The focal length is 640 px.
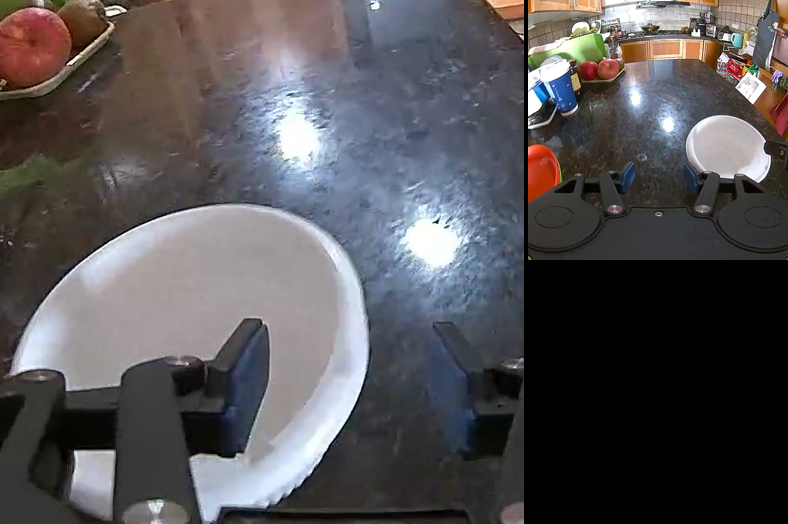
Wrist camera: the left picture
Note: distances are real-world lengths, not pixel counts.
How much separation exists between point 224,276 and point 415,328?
10.7cm

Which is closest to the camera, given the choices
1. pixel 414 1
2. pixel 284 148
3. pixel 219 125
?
pixel 284 148

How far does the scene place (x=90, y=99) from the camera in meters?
0.565

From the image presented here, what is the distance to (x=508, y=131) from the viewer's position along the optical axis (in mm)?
373

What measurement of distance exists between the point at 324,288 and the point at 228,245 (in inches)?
1.74

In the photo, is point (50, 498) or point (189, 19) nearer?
point (50, 498)

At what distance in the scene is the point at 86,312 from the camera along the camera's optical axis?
0.715 ft

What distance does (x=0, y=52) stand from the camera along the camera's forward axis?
22.37 inches

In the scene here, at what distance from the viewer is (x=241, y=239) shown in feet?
0.719

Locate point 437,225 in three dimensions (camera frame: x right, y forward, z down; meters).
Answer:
(0.092, 0.330, -0.019)

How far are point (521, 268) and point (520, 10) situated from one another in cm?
280.5

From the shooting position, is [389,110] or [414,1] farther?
[414,1]

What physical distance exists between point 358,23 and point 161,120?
7.91 inches

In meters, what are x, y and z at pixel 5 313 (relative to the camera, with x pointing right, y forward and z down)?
(-0.155, 0.368, 0.034)

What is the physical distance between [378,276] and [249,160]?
0.145m

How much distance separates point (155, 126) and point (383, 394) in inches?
12.13

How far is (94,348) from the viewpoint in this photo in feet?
0.702

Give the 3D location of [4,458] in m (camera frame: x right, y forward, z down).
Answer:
(-0.031, 0.069, 0.024)

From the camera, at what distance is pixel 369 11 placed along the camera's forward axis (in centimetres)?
55.7

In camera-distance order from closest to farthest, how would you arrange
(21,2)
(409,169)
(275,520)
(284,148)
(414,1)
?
(275,520) → (409,169) → (284,148) → (414,1) → (21,2)

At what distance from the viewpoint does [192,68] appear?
0.555 m

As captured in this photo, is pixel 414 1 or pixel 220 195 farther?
pixel 414 1

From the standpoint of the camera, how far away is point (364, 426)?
257 mm
